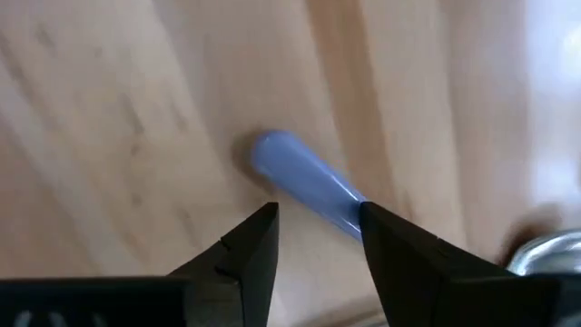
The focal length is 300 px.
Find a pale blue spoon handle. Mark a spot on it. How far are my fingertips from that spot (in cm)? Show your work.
Where the fingertips would meet: at (324, 215), depth ≈ 10.9 cm
Pale blue spoon handle: at (285, 160), depth ≈ 10.9 cm
Forward = object depth - fingertip depth = 10.9 - 10.9 = 0.0 cm
Right of the fingertips ≈ -1.4 cm
Down from the fingertips ≈ -2.0 cm
Straight-line distance = √(forward² + right² + down²) = √(0.0² + (-1.4)² + (-2.0)²) = 2.4 cm
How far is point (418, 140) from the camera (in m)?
0.122
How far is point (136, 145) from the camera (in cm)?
10.6
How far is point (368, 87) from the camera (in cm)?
11.2
